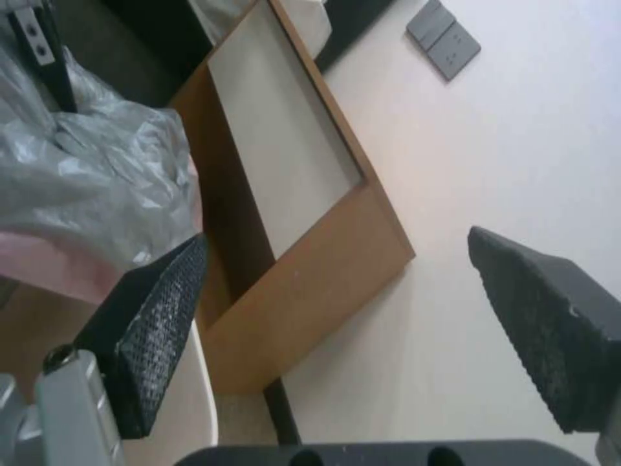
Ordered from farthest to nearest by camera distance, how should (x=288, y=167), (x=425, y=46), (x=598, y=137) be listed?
(x=425, y=46) → (x=598, y=137) → (x=288, y=167)

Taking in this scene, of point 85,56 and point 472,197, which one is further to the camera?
point 472,197

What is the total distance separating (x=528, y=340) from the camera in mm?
91

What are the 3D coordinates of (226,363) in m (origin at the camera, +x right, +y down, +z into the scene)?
(-0.156, 0.177, 0.569)

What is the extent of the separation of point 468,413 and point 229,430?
0.464 meters

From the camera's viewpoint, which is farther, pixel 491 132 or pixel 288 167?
pixel 491 132

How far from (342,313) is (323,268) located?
8.07 inches

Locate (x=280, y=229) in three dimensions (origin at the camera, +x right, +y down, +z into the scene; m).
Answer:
(-0.045, -0.004, 0.447)

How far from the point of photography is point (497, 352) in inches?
22.99

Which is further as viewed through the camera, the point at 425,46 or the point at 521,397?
the point at 425,46

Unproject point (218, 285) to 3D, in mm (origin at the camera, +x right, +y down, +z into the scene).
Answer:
(-206, 87, 697)

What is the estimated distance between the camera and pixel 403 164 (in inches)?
29.23

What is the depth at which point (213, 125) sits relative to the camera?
721 mm

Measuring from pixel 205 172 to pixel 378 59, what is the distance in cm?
50.3

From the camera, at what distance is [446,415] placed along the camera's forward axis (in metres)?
0.601

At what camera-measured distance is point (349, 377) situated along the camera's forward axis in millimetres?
701

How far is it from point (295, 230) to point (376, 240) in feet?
0.541

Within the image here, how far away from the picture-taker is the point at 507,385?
0.567 meters

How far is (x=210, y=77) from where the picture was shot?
647mm

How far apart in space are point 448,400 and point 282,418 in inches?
14.82

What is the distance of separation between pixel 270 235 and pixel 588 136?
62.8 cm

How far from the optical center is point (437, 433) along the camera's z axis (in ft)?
1.969

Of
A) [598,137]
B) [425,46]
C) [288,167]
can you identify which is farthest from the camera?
[425,46]
